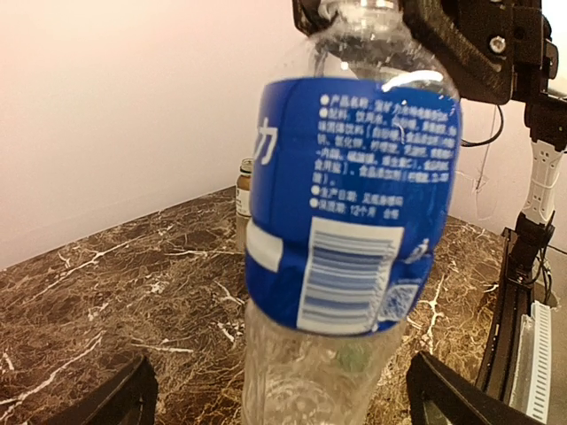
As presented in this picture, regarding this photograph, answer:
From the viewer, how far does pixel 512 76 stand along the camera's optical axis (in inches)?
3.48

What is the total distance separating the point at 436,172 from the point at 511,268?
2.178 feet

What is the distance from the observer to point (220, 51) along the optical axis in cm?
69.0

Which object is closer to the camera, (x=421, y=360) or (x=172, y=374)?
(x=421, y=360)

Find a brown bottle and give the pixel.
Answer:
(243, 190)

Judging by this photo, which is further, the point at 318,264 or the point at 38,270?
the point at 38,270

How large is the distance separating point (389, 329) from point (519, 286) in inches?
24.11

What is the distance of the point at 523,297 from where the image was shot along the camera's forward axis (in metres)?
0.440

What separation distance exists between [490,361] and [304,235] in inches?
17.45

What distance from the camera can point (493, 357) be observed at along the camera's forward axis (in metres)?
0.330

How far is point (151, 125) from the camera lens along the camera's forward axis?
0.628m

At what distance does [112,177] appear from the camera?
59.8 centimetres

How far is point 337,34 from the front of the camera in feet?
0.218

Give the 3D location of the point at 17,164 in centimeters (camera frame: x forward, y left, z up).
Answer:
(42.3, 48.8, 9.3)

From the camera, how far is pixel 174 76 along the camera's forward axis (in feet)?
2.054

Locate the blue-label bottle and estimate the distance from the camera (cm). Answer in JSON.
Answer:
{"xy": [350, 221], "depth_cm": 6.8}

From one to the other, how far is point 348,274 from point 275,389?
57 mm

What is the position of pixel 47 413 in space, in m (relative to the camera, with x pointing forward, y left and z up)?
(0.223, 0.260, -0.227)

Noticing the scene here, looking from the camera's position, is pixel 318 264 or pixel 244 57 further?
pixel 244 57
